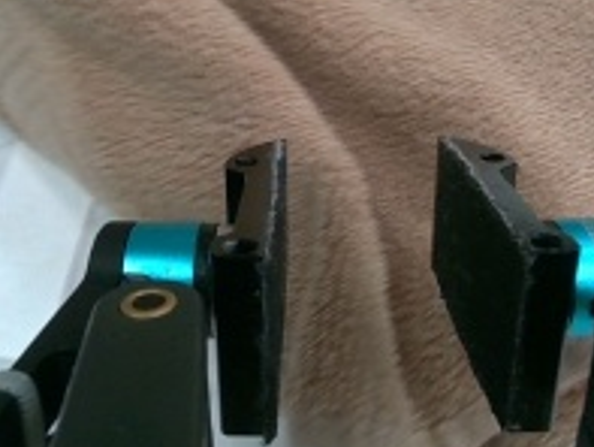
Query: Kindly provide the distance between the surface at x=577, y=134 and the towel at x=441, y=4.
Result: Approximately 50 mm.
Query: Let me know the depth of the towel at x=441, y=4.
Result: I'd estimate 174 mm.
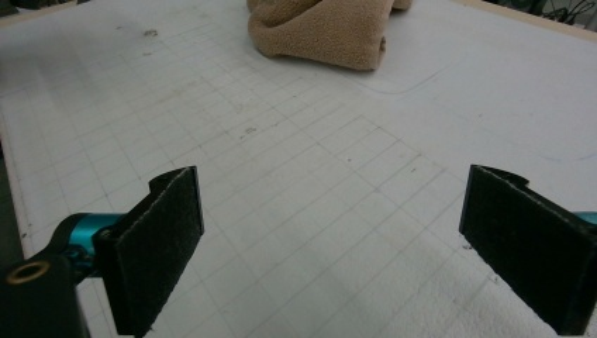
Query: Kindly provide the distance between the surface at x=487, y=297 and the towel at x=324, y=27.
Result: Approximately 240 mm.
Query: Let me know the depth of the towel at x=324, y=27.
Result: I'd estimate 276 mm.
